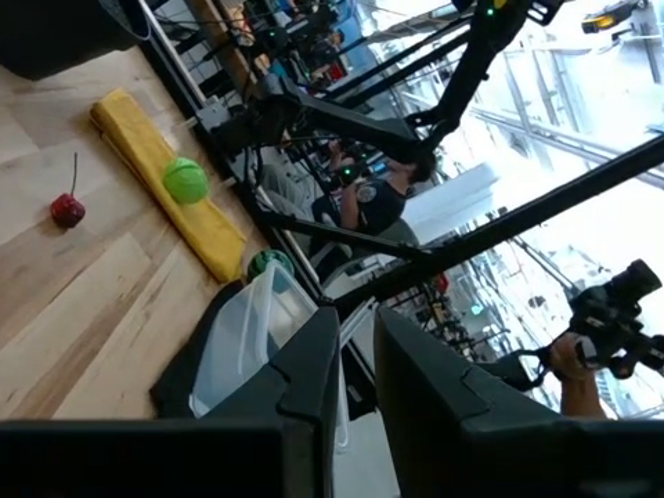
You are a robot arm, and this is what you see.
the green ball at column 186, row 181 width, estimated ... 45mm.
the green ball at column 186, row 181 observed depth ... 492mm.
